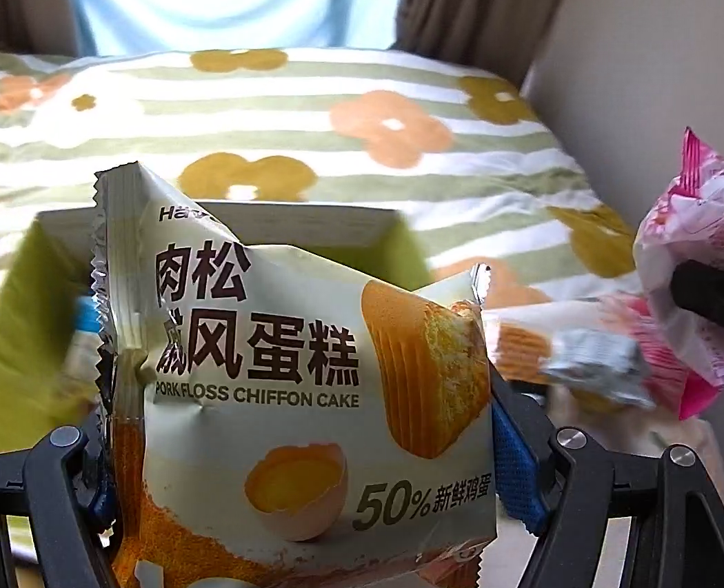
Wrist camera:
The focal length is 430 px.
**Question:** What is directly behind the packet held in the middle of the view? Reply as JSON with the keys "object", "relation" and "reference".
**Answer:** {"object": "green open box", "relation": "behind", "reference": "held packet"}

**Question:** Say which is nearer to the lens: the surface at (x=45, y=57) or the chiffon cake packet at (x=299, y=391). Answer in a sentence.
**Answer:** In the depth comparison of the surface at (x=45, y=57) and the chiffon cake packet at (x=299, y=391), the closer one is the chiffon cake packet at (x=299, y=391).

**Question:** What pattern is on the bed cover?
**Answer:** It has green and white stripes with large orange and mustard-brown flowers.

**Question:** Give me the range from the camera to the bed at (x=250, y=123). Answer in a sentence.
**Answer:** Along the camera's viewing axis, the bed at (x=250, y=123) is 36.6 inches out.

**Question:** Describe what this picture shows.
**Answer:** A gripper holds up a wrapped pork floss chiffon cake in a bedroom, with a green box, other packaged items and a pink and white packet nearby.

